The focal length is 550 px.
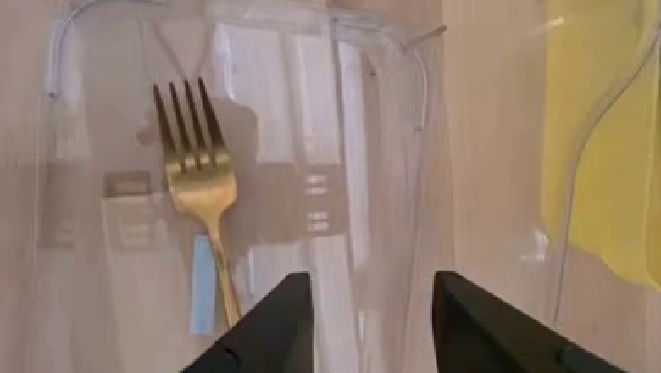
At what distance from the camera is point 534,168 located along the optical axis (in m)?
0.239

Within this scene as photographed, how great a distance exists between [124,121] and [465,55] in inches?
5.39

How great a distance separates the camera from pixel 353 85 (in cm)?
22.1

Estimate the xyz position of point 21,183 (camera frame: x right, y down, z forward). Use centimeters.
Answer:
(-11.3, -0.1, 19.6)

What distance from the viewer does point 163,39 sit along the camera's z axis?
0.670 feet

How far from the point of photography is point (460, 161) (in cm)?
23.2

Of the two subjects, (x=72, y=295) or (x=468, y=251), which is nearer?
(x=72, y=295)

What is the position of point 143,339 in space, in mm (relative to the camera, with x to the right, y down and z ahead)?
(-73, 60, 208)

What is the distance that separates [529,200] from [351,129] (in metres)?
0.085

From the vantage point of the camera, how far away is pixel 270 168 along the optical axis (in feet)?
0.708

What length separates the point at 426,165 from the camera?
0.752 feet

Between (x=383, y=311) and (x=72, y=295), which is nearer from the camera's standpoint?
(x=72, y=295)

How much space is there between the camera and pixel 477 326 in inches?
3.16

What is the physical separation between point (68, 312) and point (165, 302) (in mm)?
36

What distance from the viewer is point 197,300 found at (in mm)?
211

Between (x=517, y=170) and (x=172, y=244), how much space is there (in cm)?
14.7

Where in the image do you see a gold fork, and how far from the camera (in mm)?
[200,192], 203 mm
